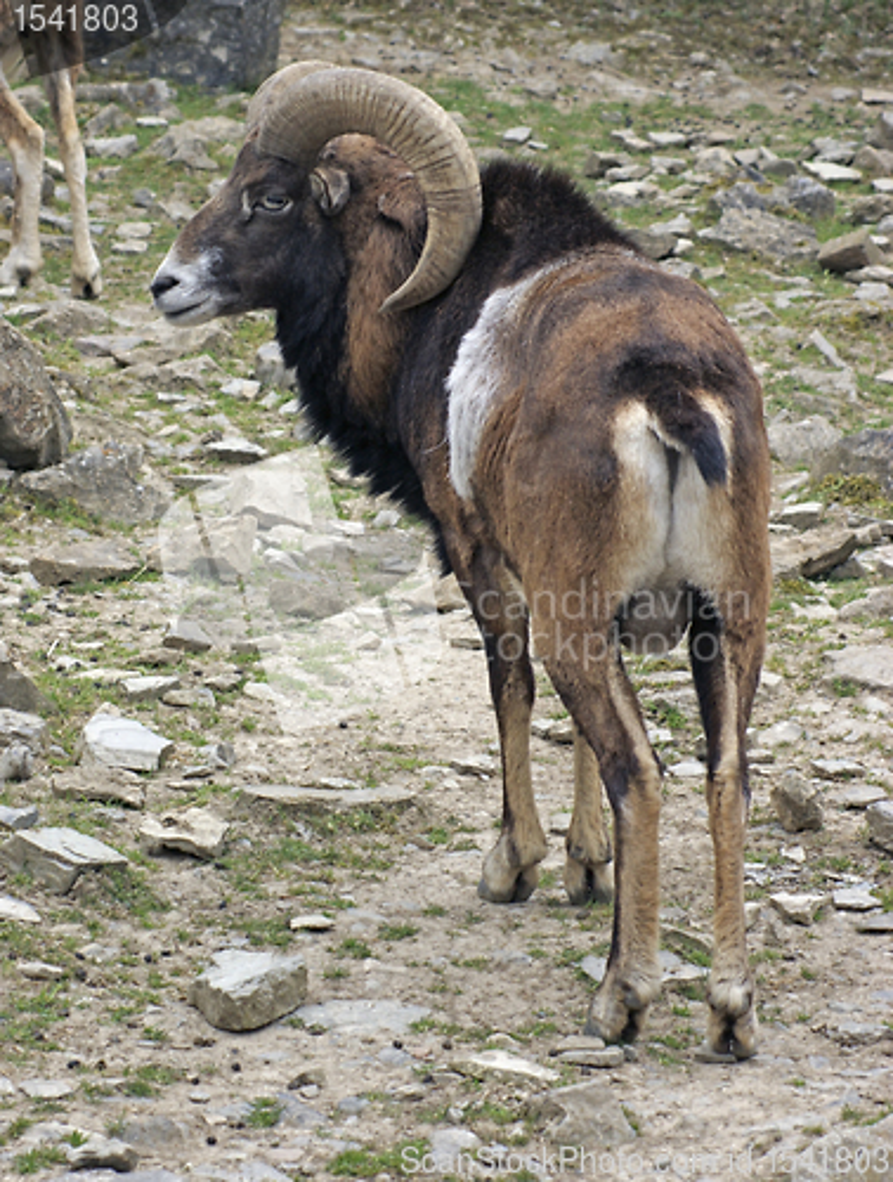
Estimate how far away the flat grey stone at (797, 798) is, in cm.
1121.1
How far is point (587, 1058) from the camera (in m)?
7.992
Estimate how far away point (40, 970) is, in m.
8.578
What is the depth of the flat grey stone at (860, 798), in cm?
1166.4
